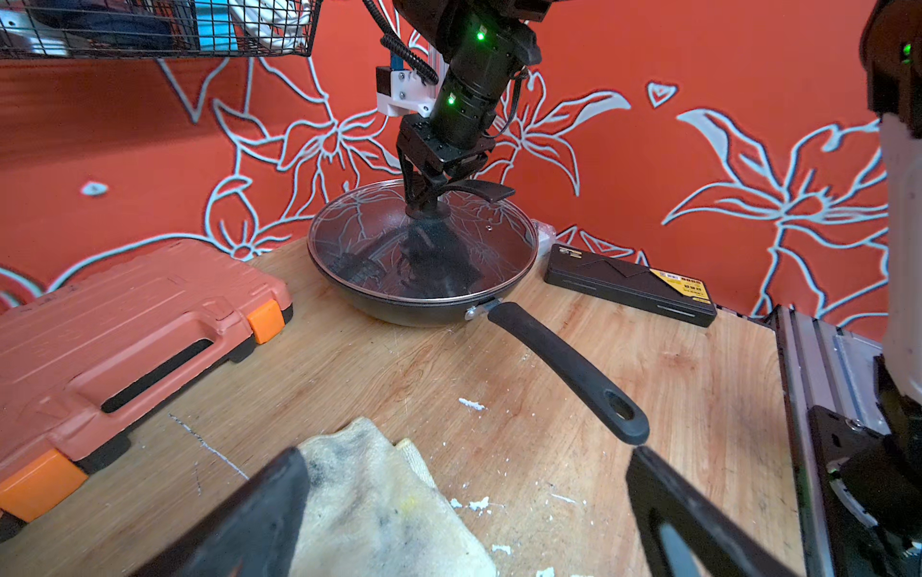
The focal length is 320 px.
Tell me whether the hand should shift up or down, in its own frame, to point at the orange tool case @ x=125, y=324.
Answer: down
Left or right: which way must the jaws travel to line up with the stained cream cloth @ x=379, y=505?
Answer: left
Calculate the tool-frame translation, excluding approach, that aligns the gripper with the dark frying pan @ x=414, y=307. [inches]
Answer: 2.1 left, then 3.5 down
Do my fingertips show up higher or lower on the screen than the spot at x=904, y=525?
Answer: higher
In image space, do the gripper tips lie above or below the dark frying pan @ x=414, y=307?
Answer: below
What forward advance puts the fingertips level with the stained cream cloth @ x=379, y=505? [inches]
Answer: 3.1
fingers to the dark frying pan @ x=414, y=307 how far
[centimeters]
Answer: 24.8
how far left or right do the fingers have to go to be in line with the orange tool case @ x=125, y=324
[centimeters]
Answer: 33.5 left
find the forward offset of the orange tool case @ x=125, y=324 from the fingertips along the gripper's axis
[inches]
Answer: 7.9
